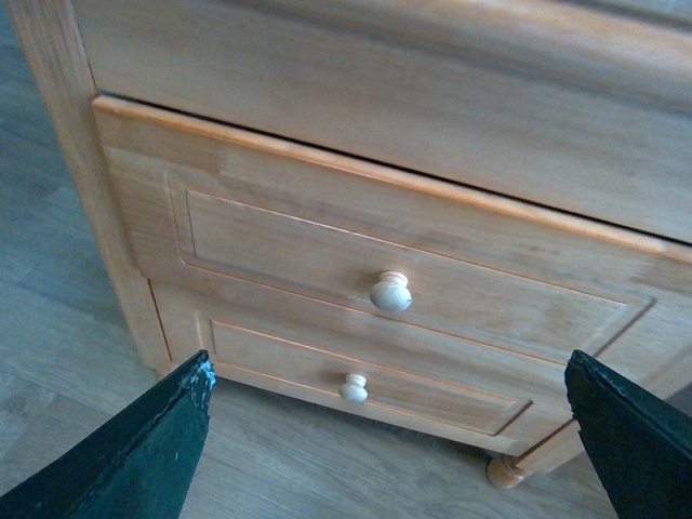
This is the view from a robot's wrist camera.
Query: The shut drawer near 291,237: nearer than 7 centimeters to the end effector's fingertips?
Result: no
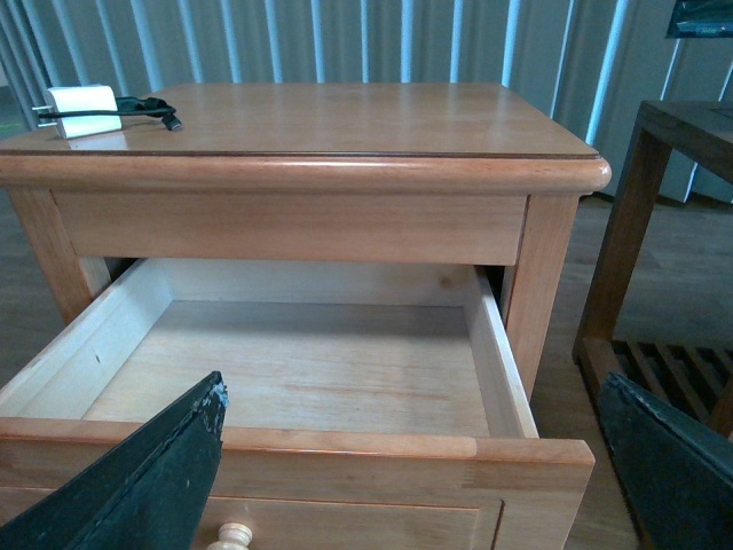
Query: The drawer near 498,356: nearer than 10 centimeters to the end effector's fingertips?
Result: no
